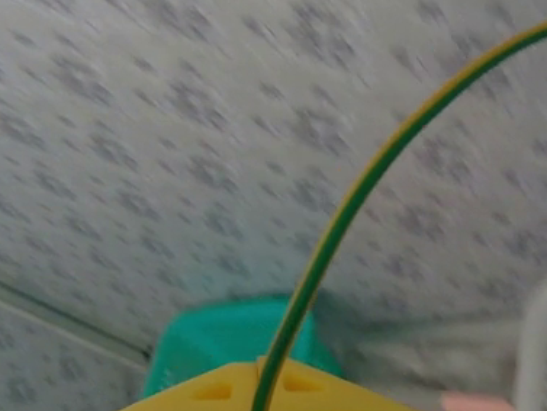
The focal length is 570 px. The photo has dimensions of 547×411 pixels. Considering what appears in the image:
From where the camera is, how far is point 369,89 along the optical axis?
1.130 feet

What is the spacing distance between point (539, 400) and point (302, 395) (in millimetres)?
375

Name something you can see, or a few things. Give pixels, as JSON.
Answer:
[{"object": "yellow-green cable", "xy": [364, 186]}]

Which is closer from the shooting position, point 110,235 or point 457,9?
point 457,9

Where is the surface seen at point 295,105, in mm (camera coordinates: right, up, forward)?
(14, 66, 372)

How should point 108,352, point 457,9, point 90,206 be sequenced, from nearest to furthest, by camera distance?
point 457,9 → point 90,206 → point 108,352

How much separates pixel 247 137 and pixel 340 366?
35.0 cm

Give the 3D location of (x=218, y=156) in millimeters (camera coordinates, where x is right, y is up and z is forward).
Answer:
(-43, 39, 443)

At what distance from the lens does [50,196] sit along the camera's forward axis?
57.6 cm

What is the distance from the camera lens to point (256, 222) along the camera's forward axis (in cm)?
52.4

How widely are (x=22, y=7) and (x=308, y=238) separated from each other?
0.305m

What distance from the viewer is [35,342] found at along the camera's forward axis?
0.886 meters

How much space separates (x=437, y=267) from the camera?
519 mm

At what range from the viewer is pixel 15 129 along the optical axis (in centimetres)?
47.8

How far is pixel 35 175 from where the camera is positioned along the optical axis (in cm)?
54.1

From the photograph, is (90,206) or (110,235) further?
(110,235)

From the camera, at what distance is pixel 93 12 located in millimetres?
338

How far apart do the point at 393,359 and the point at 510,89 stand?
0.372 metres
